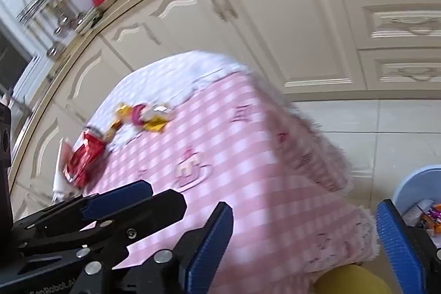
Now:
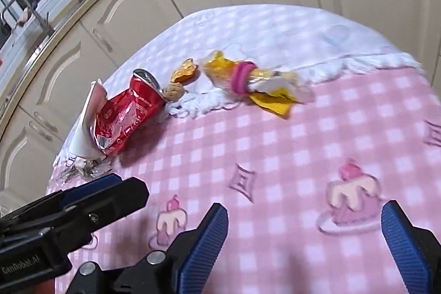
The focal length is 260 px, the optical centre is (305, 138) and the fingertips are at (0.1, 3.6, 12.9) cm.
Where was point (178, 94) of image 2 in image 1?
[112, 136]
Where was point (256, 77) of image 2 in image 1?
[143, 112]
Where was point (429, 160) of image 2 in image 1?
[232, 133]
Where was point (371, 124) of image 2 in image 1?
[203, 120]
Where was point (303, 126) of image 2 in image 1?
[168, 135]
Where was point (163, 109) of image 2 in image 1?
[105, 148]
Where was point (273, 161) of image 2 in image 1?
[155, 160]
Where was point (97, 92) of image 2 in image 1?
[65, 147]
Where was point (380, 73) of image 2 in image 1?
[214, 84]
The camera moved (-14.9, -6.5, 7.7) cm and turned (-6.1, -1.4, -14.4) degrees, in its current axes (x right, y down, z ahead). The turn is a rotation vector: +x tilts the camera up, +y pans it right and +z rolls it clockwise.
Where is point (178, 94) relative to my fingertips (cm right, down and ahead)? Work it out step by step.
In image 1: (112, 136)
Lens distortion: too large to triangulate
Estimated depth ~ 25.3 cm
Right of the camera ~ -13.5 cm
Down from the camera ~ -4.7 cm
Offset = (right, down, depth) - fingertips = (-13.5, -4.7, 25.3) - (0.1, 3.6, 12.9) = (-13.6, -8.3, 12.4) cm
Between the fingers? no
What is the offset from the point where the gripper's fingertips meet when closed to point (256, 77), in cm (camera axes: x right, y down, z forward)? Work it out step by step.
In image 1: (143, 112)
Lens distortion: too large to triangulate
Estimated depth ~ 22.0 cm
Right of the camera = (x - centre x) * depth / focal length = (256 - 305) * 22.0 / 260 = -4.1 cm
Down from the camera = (y - centre y) * depth / focal length = (77 - 138) * 22.0 / 260 = -5.2 cm
Offset = (right, down, depth) - fingertips = (-4.1, -5.2, 22.0) - (0.1, 3.6, 12.9) = (-4.2, -8.8, 9.1) cm
Between the fingers? no
